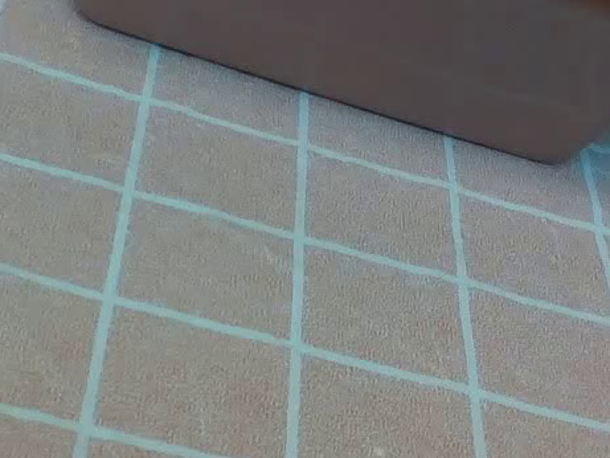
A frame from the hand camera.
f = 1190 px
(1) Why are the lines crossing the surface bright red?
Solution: The lines aren't red; they are a pale blue-green.
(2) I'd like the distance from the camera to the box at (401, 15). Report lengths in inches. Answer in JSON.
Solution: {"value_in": 13.2}
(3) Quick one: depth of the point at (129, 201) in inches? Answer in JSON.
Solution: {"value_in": 12.1}
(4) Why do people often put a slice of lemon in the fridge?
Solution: Its fresh scent can help mask unpleasant smells.
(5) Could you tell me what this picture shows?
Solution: It shows a beige-pink surface with a pale blue-green grid pattern, and a smooth brownish object with rounded corners along the top.
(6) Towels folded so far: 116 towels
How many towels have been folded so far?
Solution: 116 towels
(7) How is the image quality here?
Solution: Soft, grainy and a bit dim
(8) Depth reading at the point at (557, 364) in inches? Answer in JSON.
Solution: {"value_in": 12.8}
